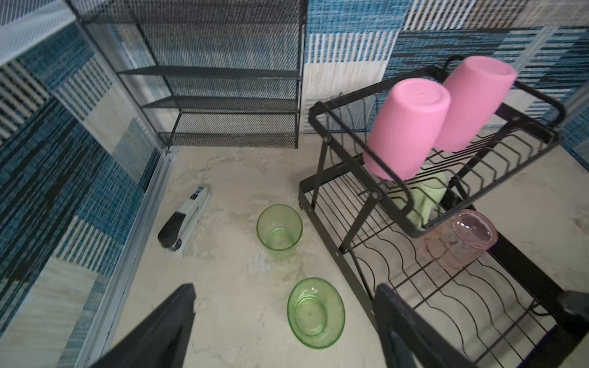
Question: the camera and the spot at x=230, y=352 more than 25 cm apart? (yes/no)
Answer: Yes

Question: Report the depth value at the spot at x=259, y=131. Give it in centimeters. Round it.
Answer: 60 cm

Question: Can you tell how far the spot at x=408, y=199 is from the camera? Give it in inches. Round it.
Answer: 8 in

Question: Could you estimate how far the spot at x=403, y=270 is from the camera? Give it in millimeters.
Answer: 401 mm

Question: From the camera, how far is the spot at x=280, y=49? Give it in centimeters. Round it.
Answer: 47 cm

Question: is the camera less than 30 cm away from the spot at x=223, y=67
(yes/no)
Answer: No

